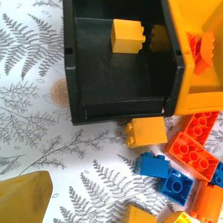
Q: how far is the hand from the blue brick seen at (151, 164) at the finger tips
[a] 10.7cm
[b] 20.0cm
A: a
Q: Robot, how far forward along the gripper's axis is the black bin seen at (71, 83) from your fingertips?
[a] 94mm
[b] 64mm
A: a
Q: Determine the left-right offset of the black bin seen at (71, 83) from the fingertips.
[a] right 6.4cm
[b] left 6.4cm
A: b
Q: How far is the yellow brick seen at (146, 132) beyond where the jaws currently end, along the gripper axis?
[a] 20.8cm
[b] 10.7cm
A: b
